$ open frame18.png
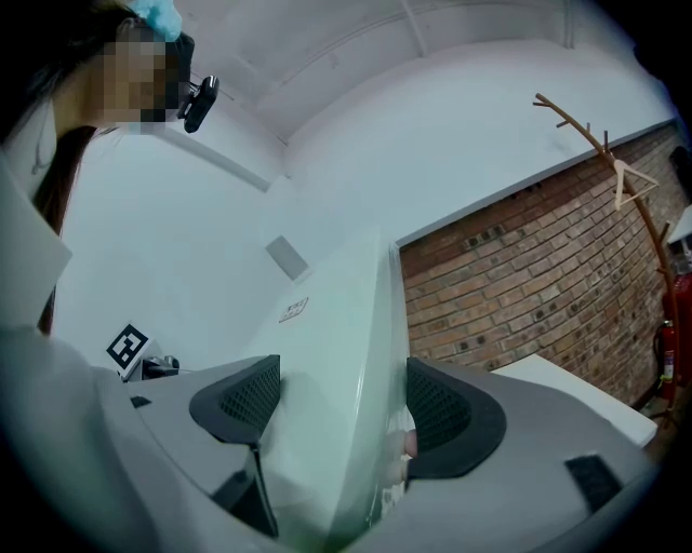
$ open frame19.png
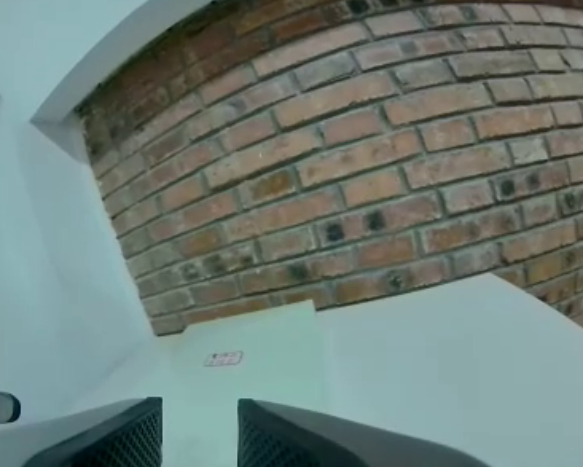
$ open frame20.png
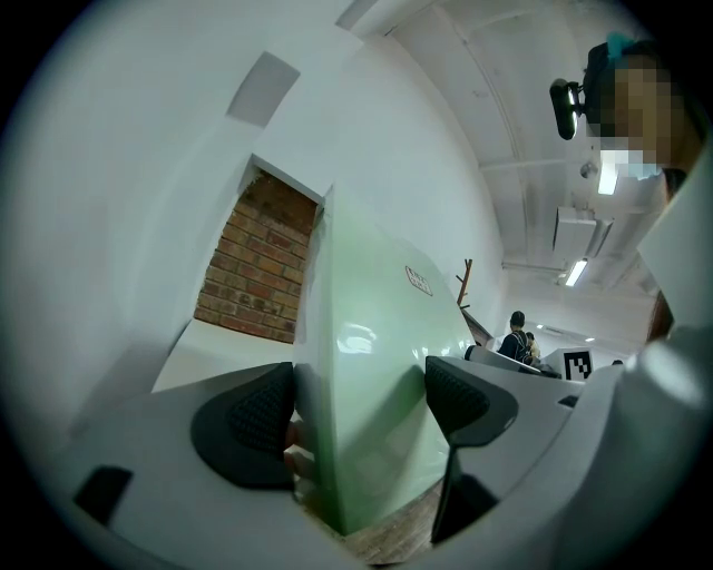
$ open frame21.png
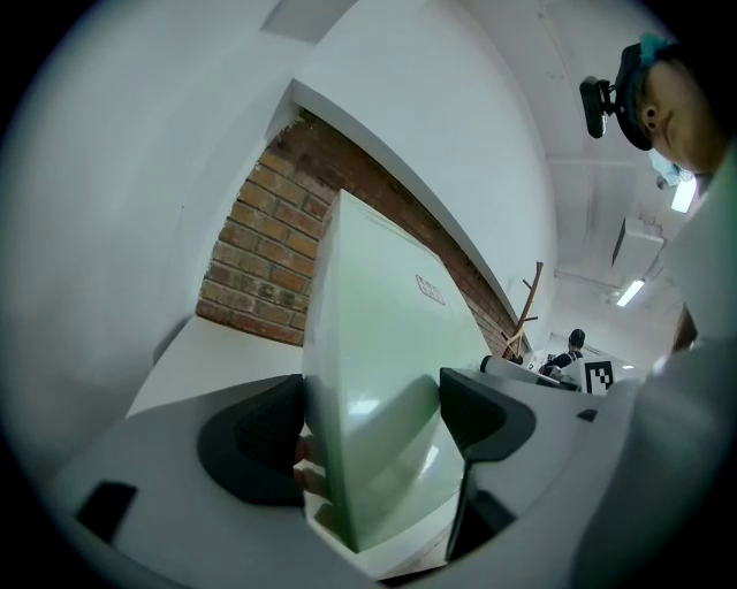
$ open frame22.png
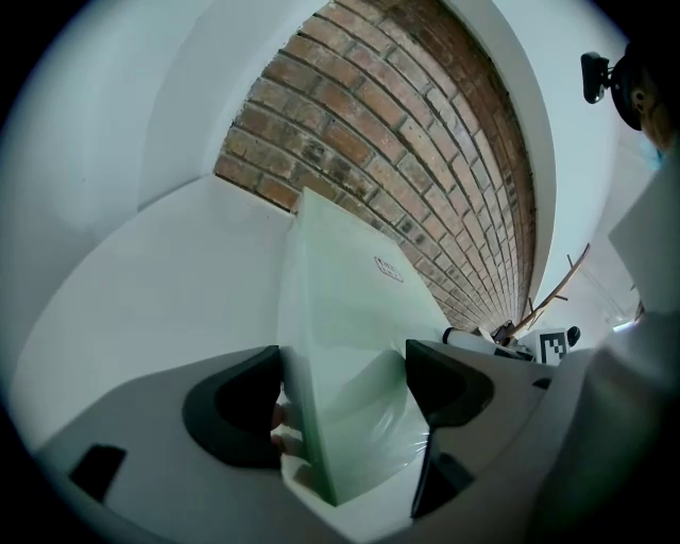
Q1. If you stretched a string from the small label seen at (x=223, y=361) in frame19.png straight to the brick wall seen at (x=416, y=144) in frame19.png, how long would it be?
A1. Straight line: 47.3 centimetres.

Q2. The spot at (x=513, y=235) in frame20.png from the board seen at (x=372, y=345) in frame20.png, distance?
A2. Around 362.6 centimetres, point to point.

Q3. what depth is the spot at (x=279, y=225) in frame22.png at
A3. Roughly 29.8 centimetres.

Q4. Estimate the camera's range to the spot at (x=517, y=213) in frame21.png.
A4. Roughly 83.9 centimetres from the viewpoint.

